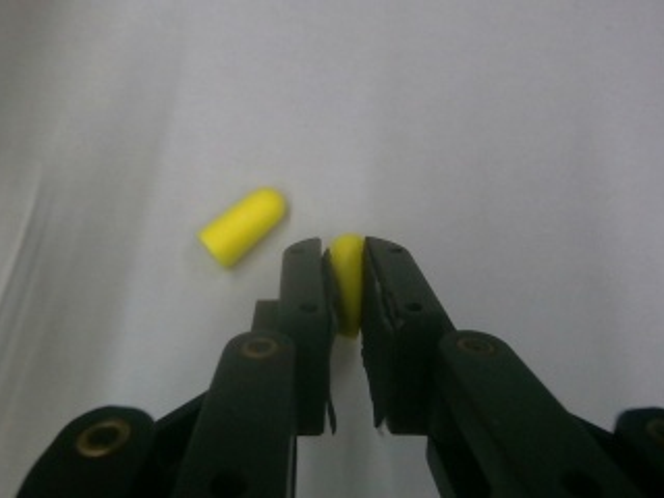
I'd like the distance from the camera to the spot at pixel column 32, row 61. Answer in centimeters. about 13.8 centimeters
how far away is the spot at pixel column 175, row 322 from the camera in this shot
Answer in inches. about 4.6 inches
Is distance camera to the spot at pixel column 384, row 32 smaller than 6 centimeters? nope
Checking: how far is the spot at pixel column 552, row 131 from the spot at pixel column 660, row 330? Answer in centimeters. about 6.1 centimeters
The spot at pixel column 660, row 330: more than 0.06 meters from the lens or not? yep
